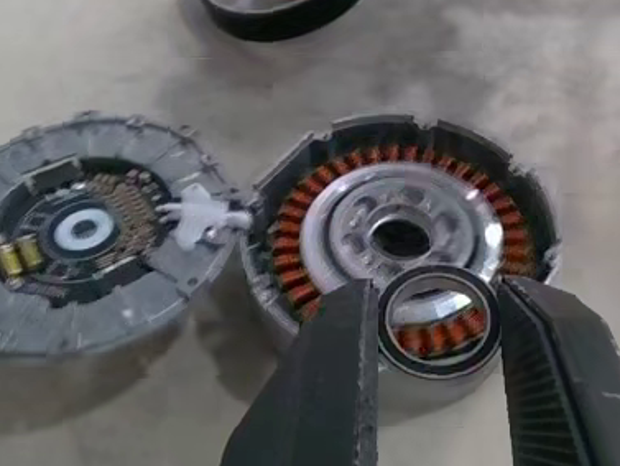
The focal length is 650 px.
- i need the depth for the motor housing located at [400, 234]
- Around 19.7 cm.
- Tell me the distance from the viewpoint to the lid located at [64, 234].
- Depth: 19.9 cm.
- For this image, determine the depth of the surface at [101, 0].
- Depth: 32.1 cm.
